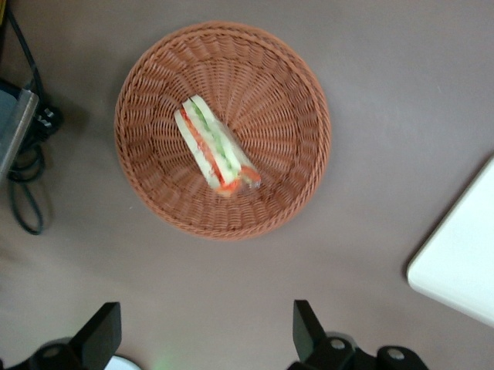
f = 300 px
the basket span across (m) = 0.287
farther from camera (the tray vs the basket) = tray
